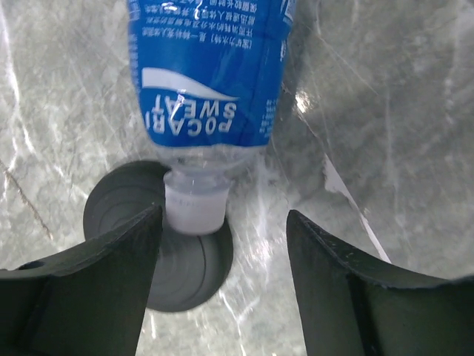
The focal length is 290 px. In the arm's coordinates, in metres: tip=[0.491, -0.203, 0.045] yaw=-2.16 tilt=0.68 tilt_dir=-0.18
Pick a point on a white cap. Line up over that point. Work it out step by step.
White cap: at (198, 213)
Spot straight below the gripper: (224, 214)
Offset right in the picture ~ -0.007 m
Offset up in the picture ~ 0.006 m
Picture right, in the arm's axes = (cos(yaw), sin(yaw)) = (cos(-2.16), sin(-2.16)) = (-0.556, -0.831)
Picture up, in the arm's axes = (-sin(yaw), cos(yaw)) = (0.831, -0.556)
Move = offset right * picture right + offset up * picture up = -0.007 * (-0.556, -0.831) + 0.006 * (0.831, -0.556) = (0.009, 0.002) m
New position = tip + move = (0.491, -0.203) + (0.009, 0.002) = (0.500, -0.201) m
Length of the move = sqrt(0.009**2 + 0.002**2) = 0.009 m
Already lined up (within 0.02 m)? 0.009 < 0.02, so yes
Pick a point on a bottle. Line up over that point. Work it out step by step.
Bottle: at (208, 58)
Spot straight below the gripper: (224, 214)
Offset right in the picture ~ 0.007 m (measured parallel to the ground, though from here the point appears left of the landing spot)
Offset up in the picture ~ 0.069 m
Picture right, in the arm's axes = (cos(yaw), sin(yaw)) = (cos(-2.16), sin(-2.16)) = (-0.556, -0.831)
Picture up, in the arm's axes = (-sin(yaw), cos(yaw)) = (0.831, -0.556)
Move = offset right * picture right + offset up * picture up = 0.007 * (-0.556, -0.831) + 0.069 * (0.831, -0.556) = (0.053, -0.044) m
New position = tip + move = (0.491, -0.203) + (0.053, -0.044) = (0.544, -0.247) m
Length of the move = sqrt(0.053**2 + (-0.044)**2) = 0.069 m
Already lined up (within 0.02 m)? 0.069 >= 0.02, so no
